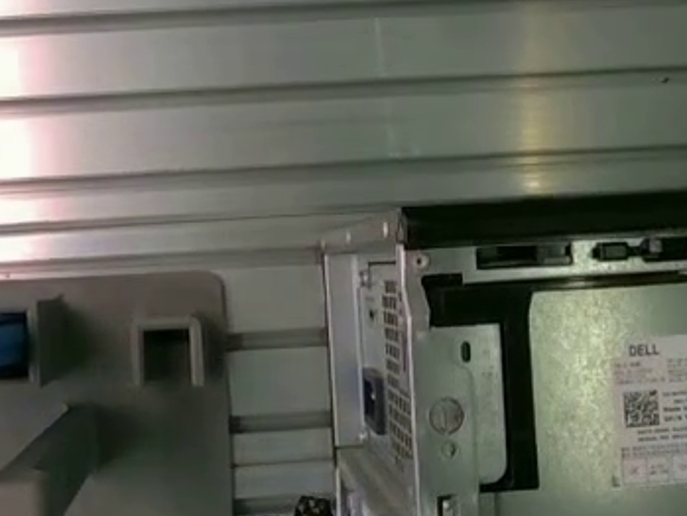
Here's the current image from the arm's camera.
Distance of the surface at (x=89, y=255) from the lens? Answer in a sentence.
The depth of the surface at (x=89, y=255) is 364 millimeters.

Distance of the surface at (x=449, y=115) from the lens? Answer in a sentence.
The depth of the surface at (x=449, y=115) is 392 millimeters.

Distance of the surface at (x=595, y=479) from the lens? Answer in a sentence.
The depth of the surface at (x=595, y=479) is 233 millimeters.

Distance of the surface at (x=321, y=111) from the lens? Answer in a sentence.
The depth of the surface at (x=321, y=111) is 382 millimeters.

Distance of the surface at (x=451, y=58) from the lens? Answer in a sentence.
The depth of the surface at (x=451, y=58) is 393 millimeters.

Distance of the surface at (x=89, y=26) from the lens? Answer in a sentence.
The depth of the surface at (x=89, y=26) is 365 millimeters.

